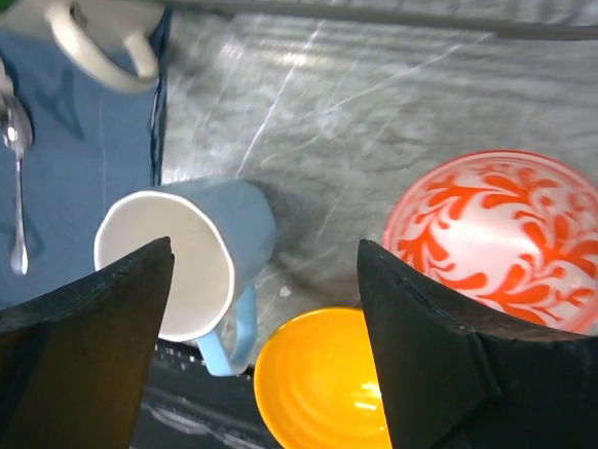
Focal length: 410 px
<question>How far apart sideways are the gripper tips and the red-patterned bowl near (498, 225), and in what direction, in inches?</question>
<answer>Something like 5.6 in to the right.</answer>
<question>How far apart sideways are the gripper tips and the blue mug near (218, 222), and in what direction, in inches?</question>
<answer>Something like 0.9 in to the left.</answer>
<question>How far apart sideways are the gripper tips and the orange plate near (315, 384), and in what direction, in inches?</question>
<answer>Something like 1.4 in to the right.</answer>
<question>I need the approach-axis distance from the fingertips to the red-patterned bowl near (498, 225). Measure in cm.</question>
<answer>Looks like 6.7 cm.</answer>
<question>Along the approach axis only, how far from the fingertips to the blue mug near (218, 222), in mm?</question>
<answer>38 mm in the pointing direction.</answer>
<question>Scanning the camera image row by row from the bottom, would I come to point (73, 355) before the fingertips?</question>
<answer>Yes.</answer>
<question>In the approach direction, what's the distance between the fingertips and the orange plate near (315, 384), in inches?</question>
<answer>The orange plate near (315, 384) is 0.2 in ahead.</answer>
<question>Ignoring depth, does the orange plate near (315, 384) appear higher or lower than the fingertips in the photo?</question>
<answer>In the photo, the orange plate near (315, 384) appears lower than the fingertips.</answer>
